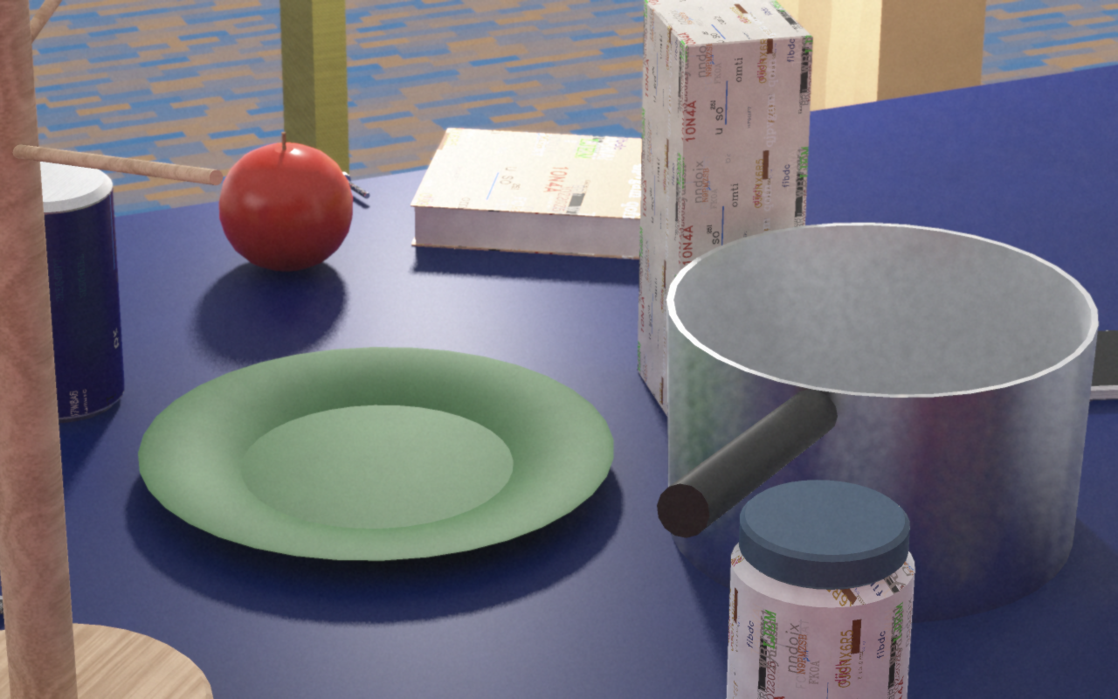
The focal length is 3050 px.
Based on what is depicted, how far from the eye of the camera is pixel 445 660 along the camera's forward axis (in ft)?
4.43

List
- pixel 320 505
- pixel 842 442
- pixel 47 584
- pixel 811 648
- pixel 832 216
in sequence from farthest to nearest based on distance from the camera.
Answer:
1. pixel 832 216
2. pixel 320 505
3. pixel 842 442
4. pixel 47 584
5. pixel 811 648

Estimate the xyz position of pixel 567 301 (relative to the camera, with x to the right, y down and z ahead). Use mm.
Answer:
(5, -27, 1708)

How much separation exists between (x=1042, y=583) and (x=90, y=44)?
373.6 cm

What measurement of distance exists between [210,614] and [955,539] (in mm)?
338

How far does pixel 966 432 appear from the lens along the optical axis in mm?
1344

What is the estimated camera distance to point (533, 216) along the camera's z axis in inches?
69.35

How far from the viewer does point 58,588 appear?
49.43 inches

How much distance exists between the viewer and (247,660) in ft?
4.42

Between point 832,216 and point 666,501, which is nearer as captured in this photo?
point 666,501

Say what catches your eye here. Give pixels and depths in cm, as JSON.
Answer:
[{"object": "box", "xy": [715, 142], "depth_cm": 149.7}, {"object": "jar", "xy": [820, 595], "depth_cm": 115.5}]

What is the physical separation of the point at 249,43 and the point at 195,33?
10.4cm

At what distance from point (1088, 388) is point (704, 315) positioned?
19.3 cm

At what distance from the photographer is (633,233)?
69.19 inches

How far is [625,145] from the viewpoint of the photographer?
185.7 cm

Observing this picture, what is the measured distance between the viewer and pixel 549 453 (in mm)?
1513

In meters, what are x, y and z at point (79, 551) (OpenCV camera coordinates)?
(-0.226, 0.095, 1.439)

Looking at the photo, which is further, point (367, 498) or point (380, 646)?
point (367, 498)
